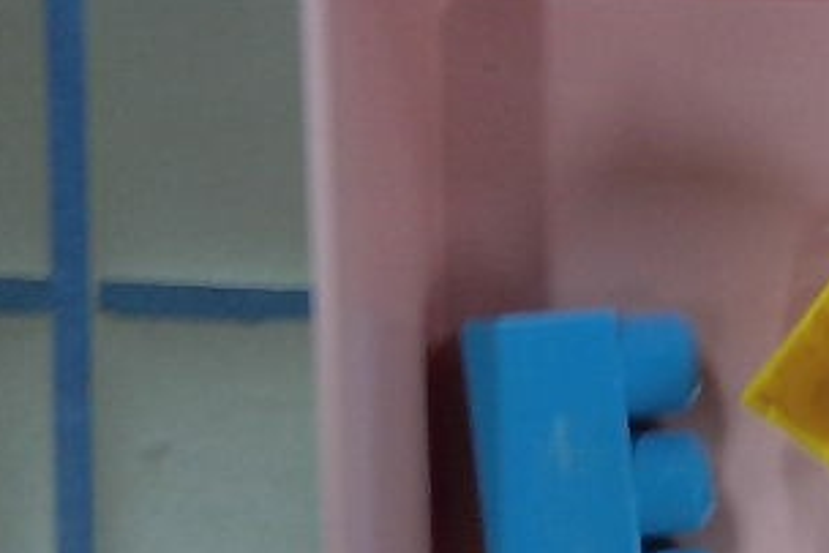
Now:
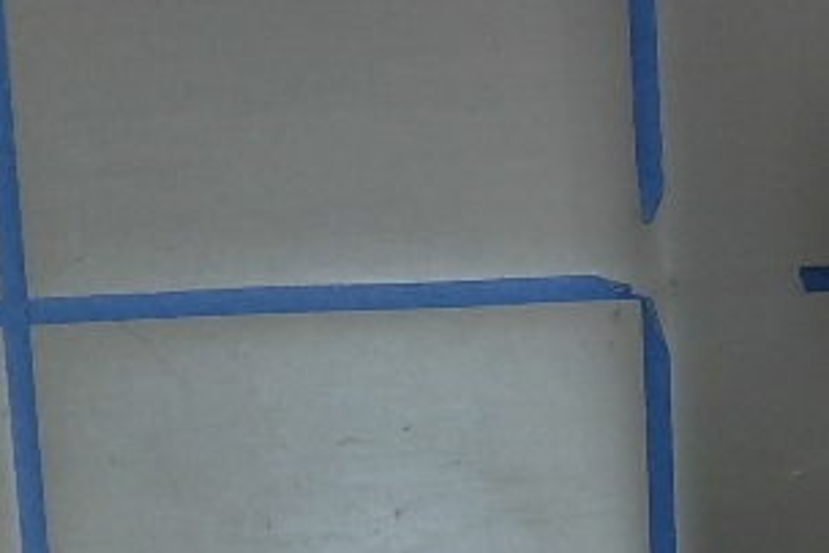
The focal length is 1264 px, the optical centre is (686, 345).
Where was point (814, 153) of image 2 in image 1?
hidden
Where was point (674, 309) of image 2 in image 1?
hidden
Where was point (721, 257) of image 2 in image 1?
hidden
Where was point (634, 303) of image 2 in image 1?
hidden
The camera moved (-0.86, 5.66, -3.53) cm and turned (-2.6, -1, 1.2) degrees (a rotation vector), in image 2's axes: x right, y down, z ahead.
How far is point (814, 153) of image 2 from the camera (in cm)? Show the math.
Same point in image 1: hidden, so can't triangulate
Depth ≈ 47.5 cm
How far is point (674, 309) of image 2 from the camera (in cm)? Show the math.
Same point in image 1: hidden, so can't triangulate
Depth ≈ 47.9 cm
